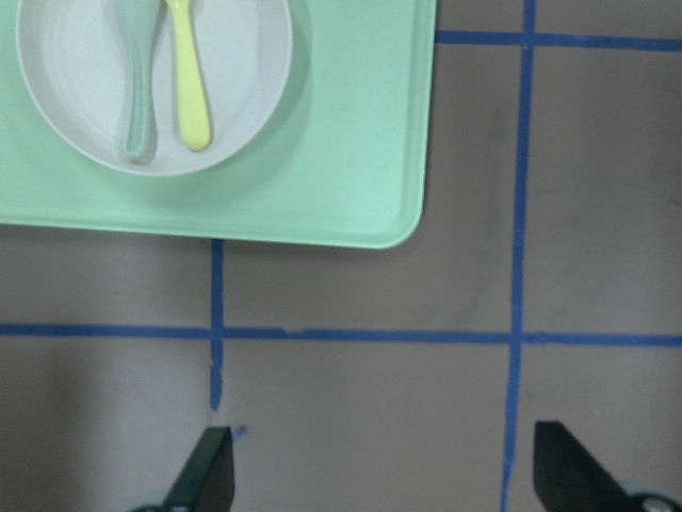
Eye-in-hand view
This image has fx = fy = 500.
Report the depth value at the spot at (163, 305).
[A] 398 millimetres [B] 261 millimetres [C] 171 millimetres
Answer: [A]
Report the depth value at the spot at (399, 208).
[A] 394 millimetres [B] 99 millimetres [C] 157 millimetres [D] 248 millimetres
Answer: [A]
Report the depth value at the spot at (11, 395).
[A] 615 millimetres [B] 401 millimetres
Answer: [B]
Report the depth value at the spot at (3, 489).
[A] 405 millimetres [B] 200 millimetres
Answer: [A]
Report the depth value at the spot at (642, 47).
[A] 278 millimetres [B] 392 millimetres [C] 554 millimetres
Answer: [B]
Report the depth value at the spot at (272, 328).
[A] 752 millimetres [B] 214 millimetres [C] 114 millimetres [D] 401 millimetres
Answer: [D]
